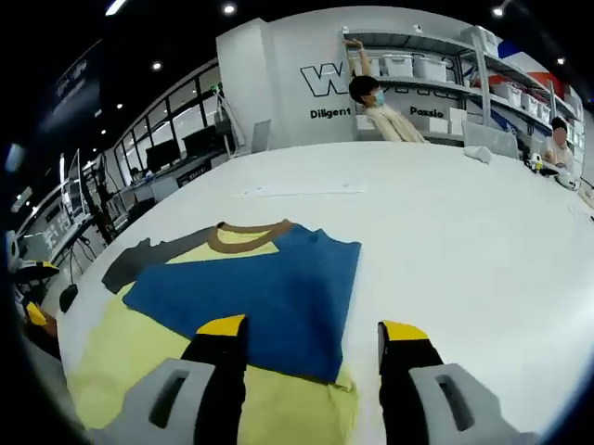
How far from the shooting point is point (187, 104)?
2727 millimetres

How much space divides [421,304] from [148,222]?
660 millimetres

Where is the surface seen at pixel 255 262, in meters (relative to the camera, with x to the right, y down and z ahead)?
(-0.060, 0.035, 0.218)

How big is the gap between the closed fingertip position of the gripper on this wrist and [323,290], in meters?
0.035

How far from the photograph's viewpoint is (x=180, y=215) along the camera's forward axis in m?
0.420

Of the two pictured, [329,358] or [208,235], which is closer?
[329,358]

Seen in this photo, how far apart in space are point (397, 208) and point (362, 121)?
1.741 meters

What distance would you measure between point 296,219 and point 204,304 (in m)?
0.180

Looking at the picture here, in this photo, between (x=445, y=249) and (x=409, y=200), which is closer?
(x=445, y=249)

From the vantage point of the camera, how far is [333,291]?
15.9 centimetres

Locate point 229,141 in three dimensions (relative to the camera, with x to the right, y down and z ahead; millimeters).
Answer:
(-1044, -1218, 2270)

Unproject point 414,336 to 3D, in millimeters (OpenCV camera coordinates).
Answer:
(53, 52, 77)

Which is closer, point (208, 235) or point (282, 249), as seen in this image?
point (282, 249)

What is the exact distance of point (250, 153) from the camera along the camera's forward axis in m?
2.279

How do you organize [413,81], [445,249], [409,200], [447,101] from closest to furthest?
1. [445,249]
2. [409,200]
3. [413,81]
4. [447,101]

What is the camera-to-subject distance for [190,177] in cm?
191.3

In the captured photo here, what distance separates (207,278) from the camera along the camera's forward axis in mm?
206

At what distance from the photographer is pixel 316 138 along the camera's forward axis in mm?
2368

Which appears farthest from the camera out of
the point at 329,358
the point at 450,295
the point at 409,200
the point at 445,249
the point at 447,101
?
the point at 447,101

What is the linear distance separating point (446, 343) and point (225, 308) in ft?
0.645

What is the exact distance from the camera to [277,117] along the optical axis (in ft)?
7.481

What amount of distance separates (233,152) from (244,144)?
202 mm

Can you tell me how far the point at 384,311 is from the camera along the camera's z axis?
14.5cm

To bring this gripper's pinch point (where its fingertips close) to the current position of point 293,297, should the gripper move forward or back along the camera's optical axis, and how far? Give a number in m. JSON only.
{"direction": "forward", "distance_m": 0.041}

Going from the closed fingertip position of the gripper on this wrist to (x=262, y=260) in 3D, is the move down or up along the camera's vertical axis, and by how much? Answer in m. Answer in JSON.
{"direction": "up", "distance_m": 0.023}

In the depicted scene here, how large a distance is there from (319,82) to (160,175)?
7.447 feet

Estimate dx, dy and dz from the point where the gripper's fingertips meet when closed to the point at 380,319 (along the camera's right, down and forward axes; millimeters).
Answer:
(48, 15, 12)
